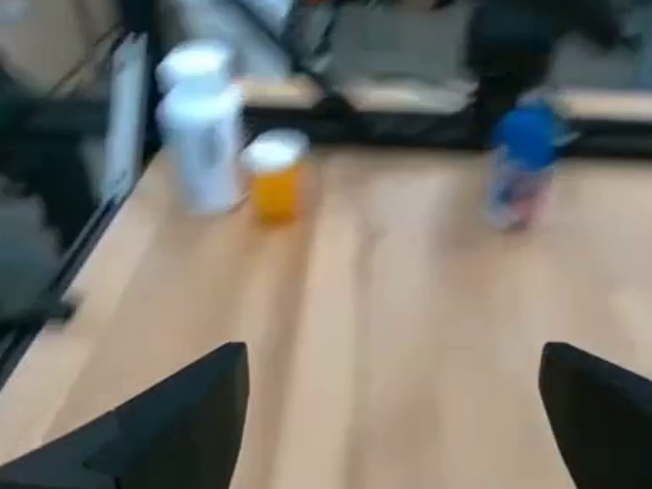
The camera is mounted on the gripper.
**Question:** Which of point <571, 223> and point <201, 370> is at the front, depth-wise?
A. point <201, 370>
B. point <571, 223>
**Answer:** A

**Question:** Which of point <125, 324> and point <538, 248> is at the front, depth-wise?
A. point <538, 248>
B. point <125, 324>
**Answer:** B

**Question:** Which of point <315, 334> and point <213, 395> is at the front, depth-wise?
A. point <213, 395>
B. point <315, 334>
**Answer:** A

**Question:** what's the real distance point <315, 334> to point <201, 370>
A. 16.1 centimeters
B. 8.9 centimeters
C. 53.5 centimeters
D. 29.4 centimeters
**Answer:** D

